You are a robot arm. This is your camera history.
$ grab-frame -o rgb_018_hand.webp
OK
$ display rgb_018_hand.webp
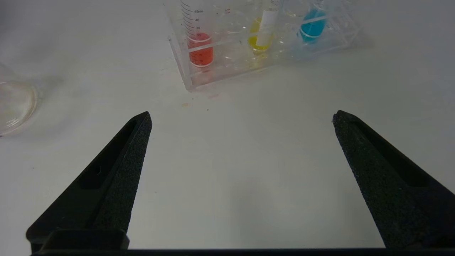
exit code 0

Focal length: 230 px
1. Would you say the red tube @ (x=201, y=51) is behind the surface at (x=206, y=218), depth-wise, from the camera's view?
yep
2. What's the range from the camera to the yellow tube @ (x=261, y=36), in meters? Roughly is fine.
Maybe 0.29 metres.
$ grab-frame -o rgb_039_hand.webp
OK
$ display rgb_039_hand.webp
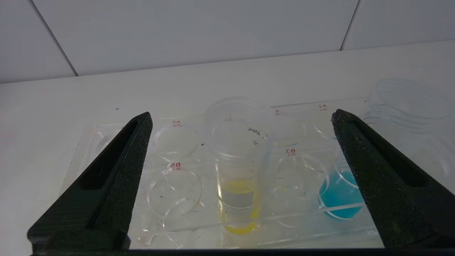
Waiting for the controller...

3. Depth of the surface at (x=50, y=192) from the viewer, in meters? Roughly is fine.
About 0.22 metres from the camera.
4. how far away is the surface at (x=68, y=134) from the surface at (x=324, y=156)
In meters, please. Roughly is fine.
Best guess: 0.29 metres.
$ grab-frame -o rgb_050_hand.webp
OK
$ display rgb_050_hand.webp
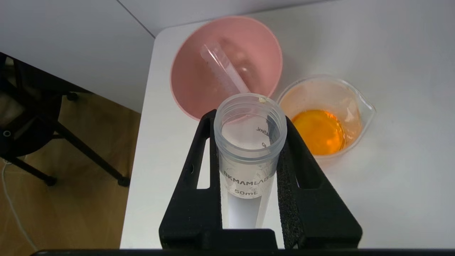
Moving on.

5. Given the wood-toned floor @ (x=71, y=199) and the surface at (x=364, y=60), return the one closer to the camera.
The surface at (x=364, y=60) is in front.
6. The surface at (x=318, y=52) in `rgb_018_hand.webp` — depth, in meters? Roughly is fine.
Close to 0.33 metres.
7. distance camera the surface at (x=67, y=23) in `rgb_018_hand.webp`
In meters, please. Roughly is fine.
About 0.32 metres.
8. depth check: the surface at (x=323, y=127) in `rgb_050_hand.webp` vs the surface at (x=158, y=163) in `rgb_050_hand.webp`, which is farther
The surface at (x=158, y=163) in `rgb_050_hand.webp` is the more distant one.
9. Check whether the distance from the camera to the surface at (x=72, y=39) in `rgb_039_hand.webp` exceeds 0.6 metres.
nope
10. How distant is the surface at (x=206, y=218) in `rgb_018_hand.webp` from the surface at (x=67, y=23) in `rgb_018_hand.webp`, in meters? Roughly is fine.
Straight line: 0.32 metres.
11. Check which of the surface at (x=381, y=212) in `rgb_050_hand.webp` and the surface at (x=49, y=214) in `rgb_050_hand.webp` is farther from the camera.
The surface at (x=49, y=214) in `rgb_050_hand.webp` is more distant.
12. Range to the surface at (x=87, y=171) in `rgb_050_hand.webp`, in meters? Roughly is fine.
Looks like 1.46 metres.
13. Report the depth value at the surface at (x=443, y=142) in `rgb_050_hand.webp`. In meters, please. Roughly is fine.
Estimated at 0.26 metres.
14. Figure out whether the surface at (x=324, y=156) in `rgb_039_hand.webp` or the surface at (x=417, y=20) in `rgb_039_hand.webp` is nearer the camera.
Closer: the surface at (x=324, y=156) in `rgb_039_hand.webp`
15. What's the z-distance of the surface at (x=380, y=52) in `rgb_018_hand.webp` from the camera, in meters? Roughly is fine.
The depth is 0.34 metres.
